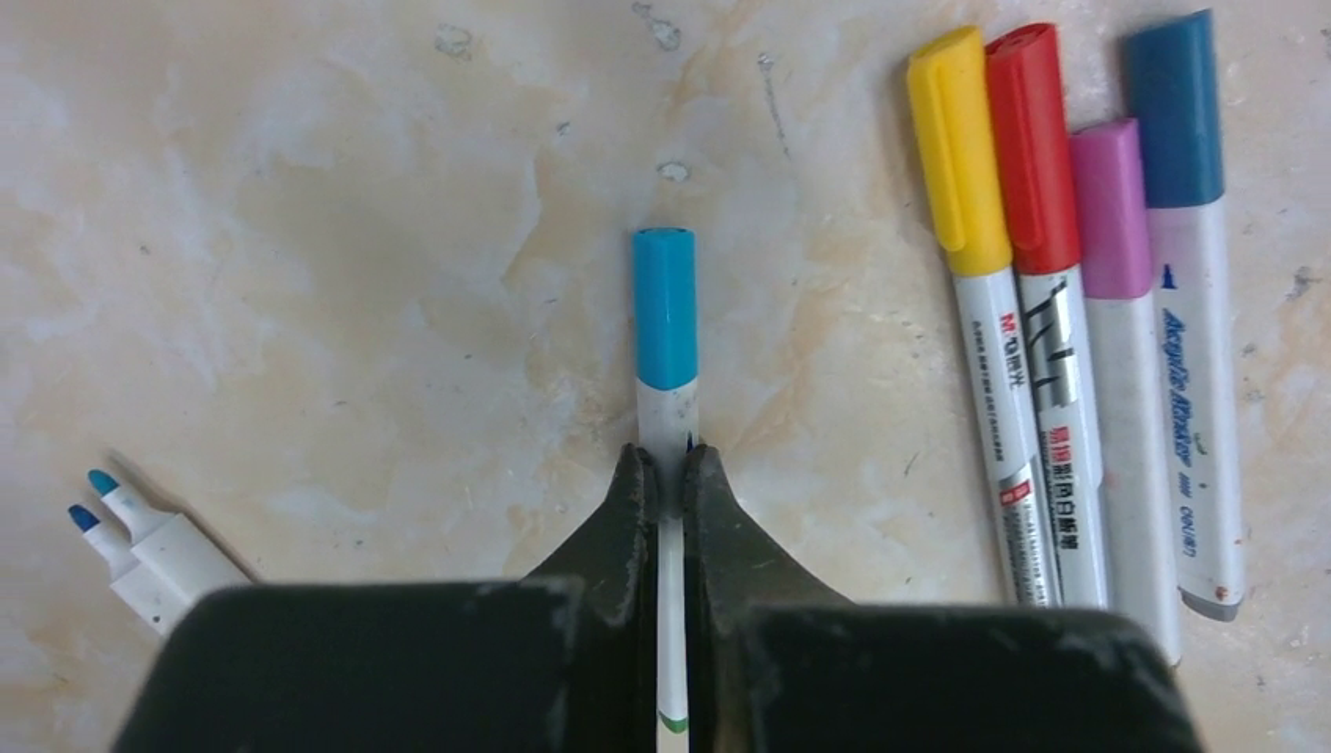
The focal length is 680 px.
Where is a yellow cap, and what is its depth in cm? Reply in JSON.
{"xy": [945, 74], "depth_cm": 11.1}
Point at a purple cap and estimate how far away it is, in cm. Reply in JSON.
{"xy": [1116, 273], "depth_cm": 12.1}
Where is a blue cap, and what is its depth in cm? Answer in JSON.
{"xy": [1166, 50], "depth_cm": 11.0}
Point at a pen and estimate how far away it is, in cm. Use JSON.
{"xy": [1024, 79], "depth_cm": 11.1}
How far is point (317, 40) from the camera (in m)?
0.127
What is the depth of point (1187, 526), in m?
0.138
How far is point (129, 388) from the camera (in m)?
0.157
